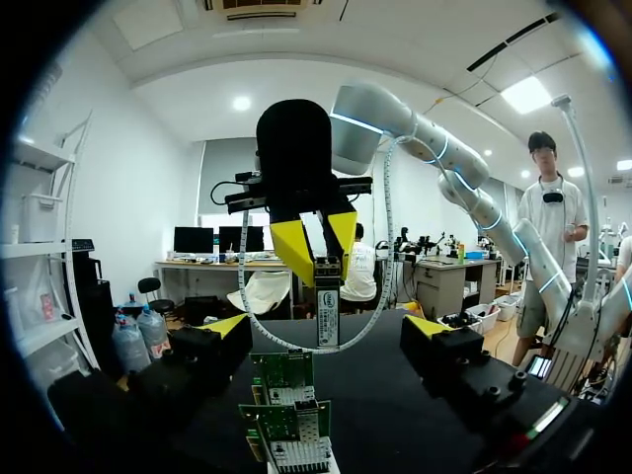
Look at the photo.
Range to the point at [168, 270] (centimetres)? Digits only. 222.8
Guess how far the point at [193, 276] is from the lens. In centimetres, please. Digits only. 261.2
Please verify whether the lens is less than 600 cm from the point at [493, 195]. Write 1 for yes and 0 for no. 1
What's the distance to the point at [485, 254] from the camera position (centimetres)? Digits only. 206.8
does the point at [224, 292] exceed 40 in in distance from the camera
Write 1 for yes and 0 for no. 1
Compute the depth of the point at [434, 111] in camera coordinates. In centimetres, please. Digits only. 186.5
